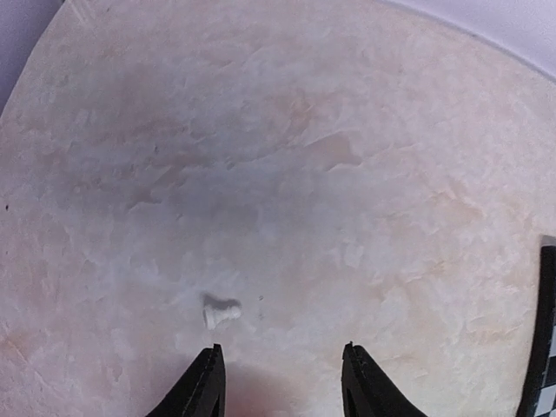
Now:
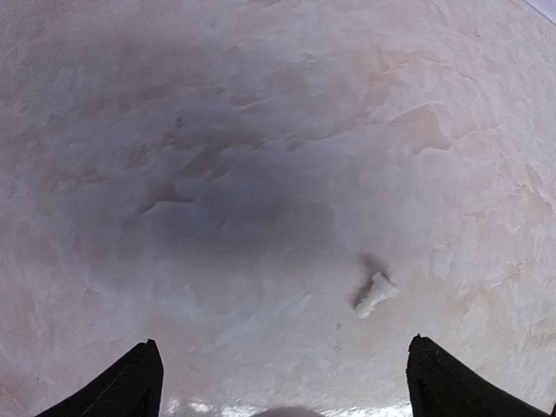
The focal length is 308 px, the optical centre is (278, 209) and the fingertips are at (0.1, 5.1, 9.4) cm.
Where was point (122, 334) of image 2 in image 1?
[106, 294]
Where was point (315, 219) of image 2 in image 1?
[244, 216]
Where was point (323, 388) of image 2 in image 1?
[250, 350]
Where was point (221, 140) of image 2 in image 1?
[183, 162]
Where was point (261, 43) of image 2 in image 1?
[214, 94]
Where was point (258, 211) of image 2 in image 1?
[203, 210]
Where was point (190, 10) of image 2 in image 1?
[168, 72]
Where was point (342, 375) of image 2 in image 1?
[266, 341]
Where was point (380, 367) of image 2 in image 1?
[300, 338]
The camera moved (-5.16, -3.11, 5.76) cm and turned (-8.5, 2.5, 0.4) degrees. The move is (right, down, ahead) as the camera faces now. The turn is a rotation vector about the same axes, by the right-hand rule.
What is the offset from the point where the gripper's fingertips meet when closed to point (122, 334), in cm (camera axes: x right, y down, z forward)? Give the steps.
Same point in image 1: (106, 294)
Lens distortion: large, but it mostly cancels out here
With the camera's turn undone = (106, 294) rotated by (8.5, -2.5, -0.4) degrees = (94, 249)
Parallax in y = 249 − 334 = -85 px
Pixels from centre = 249 − 209 = 40 px
Depth = (focal length × move down − pixels from centre × move ahead) ÷ parallax = (308 × (-3.11) − 40 × 5.76) ÷ (-85) = (-957.88 − 230.4) ÷ (-85) = -1188.28 ÷ (-85) = 14.0 cm
Right of the camera ≈ -8.3 cm
Down from the camera ≈ 6.7 cm
Offset = (right, down, depth) − fingertips = (-8.3, 6.7, 14.0) − (0.1, 5.1, 9.4) = (-8.4, 1.6, 4.6) cm
Would closing now pinch that exact spot? no
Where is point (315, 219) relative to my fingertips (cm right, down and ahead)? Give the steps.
Same point in image 1: (244, 216)
Lens distortion: small
With the camera's turn undone = (244, 216) rotated by (8.5, -2.5, -0.4) degrees = (230, 170)
Parallax in x = 230 − 315 = -85 px
Pixels from centre = 230 − 278 = -48 px
Depth = (focal length × move right − pixels from centre × move ahead) ÷ parallax = (308 × (-5.16) − (-48) × 5.76) ÷ (-85) = (-1589.28 − (-276.48)) ÷ (-85) = -1312.8 ÷ (-85) = 15.4 cm
Right of the camera = (x − centre x) × depth ÷ focal length = (315 − 278) × 15.4 ÷ 308 = 1.9 cm
Down from the camera = (y − centre y) × depth ÷ focal length = (219 − 209) × 15.4 ÷ 308 = 0.5 cm
Offset = (right, down, depth) − fingertips = (1.9, 0.5, 15.4) − (0.1, 5.1, 9.4) = (1.8, -4.6, 6.0) cm
Would closing now pinch that exact spot? no
